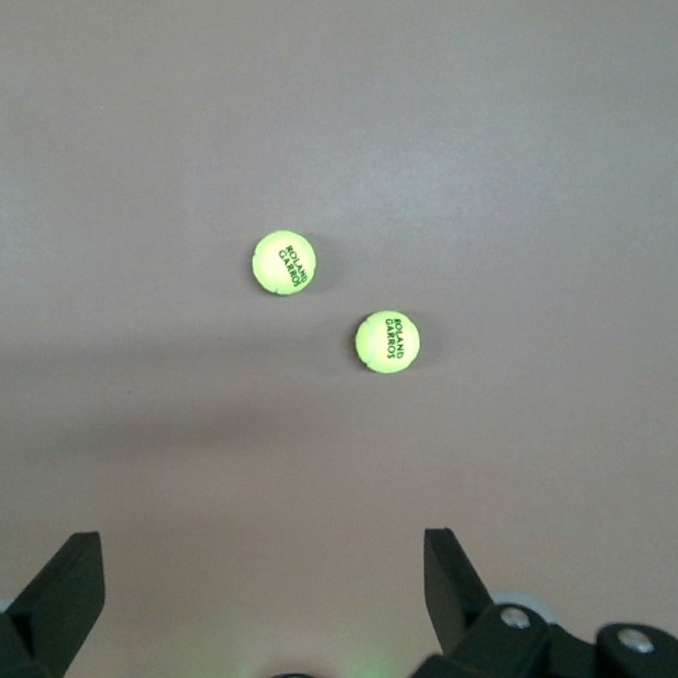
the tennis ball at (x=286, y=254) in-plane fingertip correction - 0.0 cm to the right / 10.2 cm up
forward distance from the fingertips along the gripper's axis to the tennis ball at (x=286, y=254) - 42.1 cm
